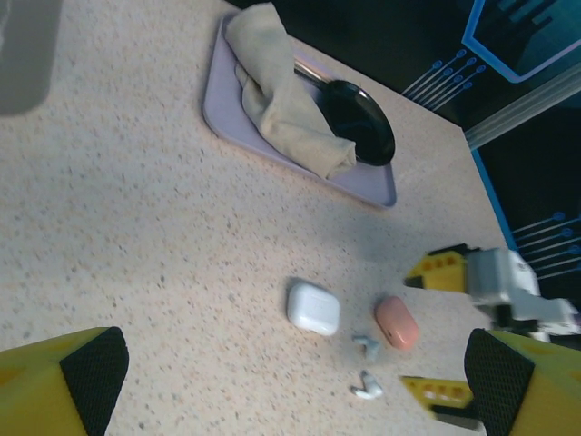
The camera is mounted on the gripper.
State whether the pink case @ column 396, row 322 lies to the right or left of the cloth @ column 287, row 117 as seen in the image. -> right
On screen, must the tray @ column 369, row 183 move down or up to reach the cloth @ column 287, row 117? -> up
Considering the location of the pink case @ column 396, row 322, what displacement along the camera's left/right, up/down and forward/back would the tray @ column 369, row 183 need to reach it? Measure in inches. -> right 0.2, down 6.6 and back 4.4
